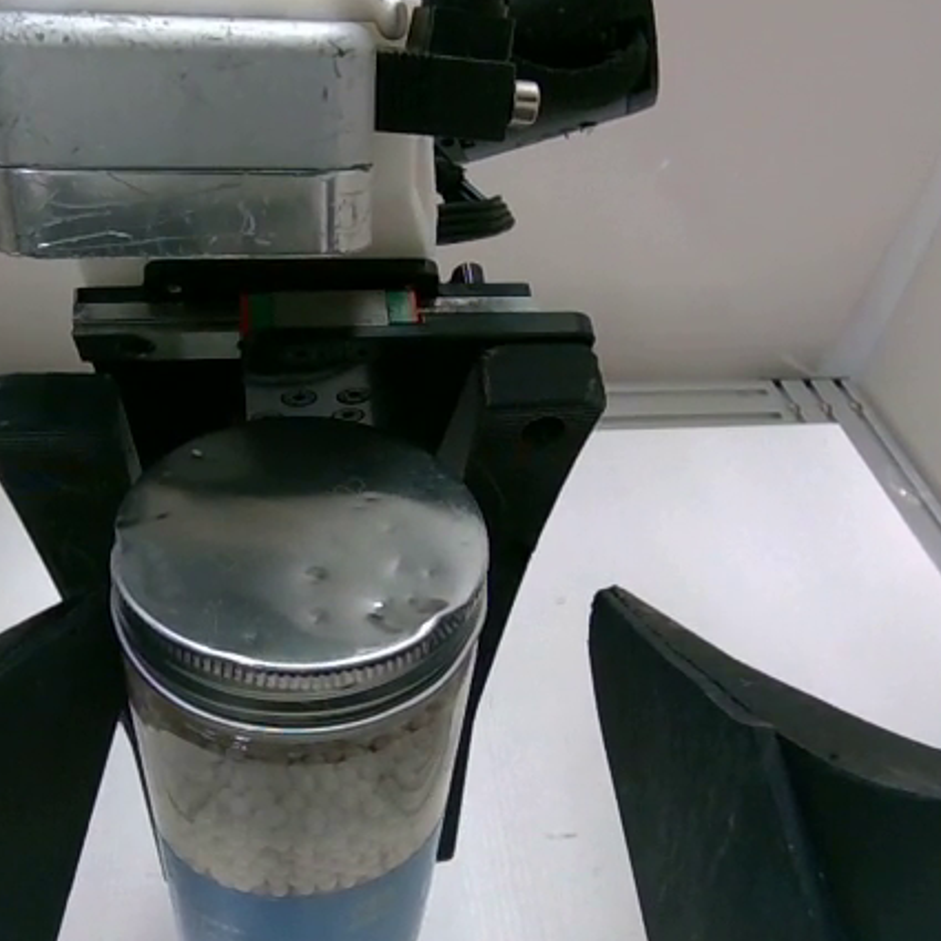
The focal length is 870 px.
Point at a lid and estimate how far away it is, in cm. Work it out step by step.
Pixel: (300, 561)
Endpoints: (114, 572), (485, 572)
Span in pixels = 485 − 114 = 371 px
Real span ≈ 5.3 cm
Distance from the camera = focal length × real span / span in pixels = 870 × 5.3 / 371 = 12.4 cm
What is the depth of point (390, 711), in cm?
12.1
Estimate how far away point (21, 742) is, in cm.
10.8
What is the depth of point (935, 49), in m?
0.589
